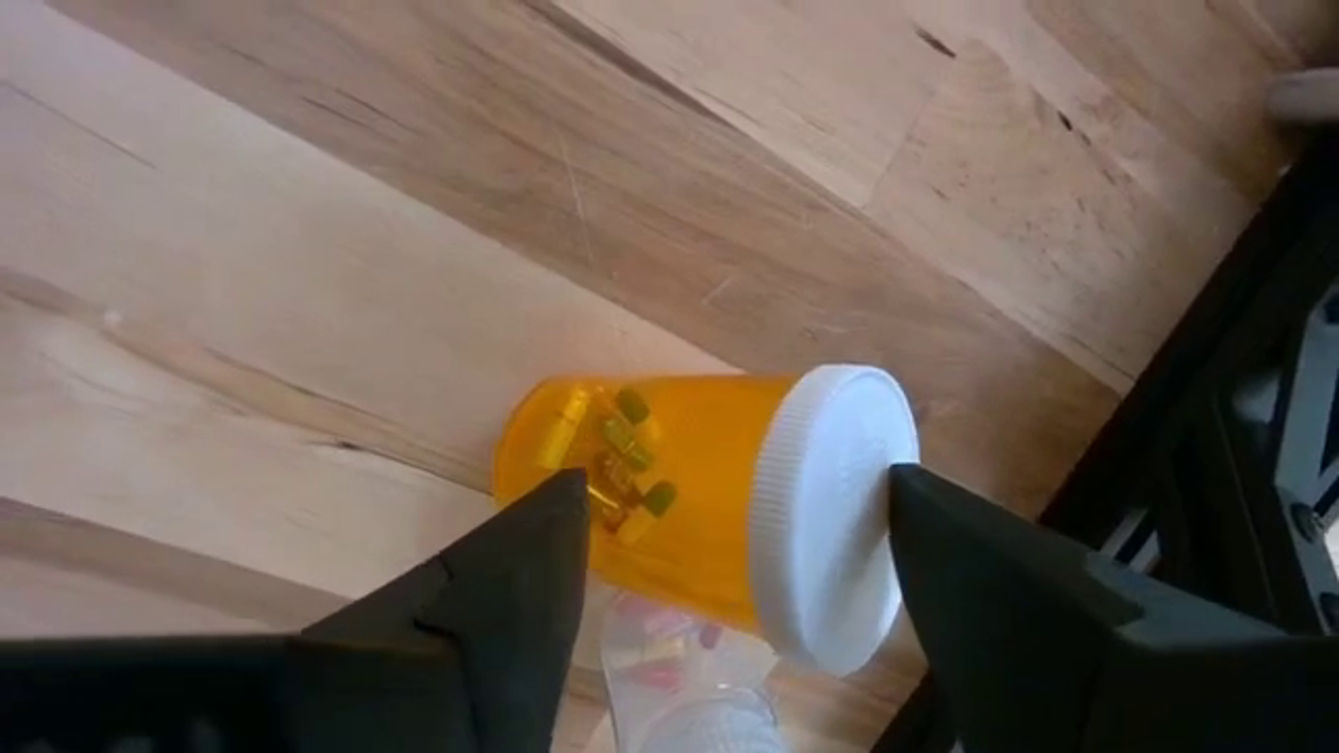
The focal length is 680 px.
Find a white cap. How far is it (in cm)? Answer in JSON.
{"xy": [837, 526], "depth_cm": 9.6}
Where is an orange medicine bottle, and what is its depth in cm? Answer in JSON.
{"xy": [670, 503], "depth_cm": 10.3}
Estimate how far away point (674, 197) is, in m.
0.138
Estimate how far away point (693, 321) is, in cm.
14.9
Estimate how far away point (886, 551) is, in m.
0.105
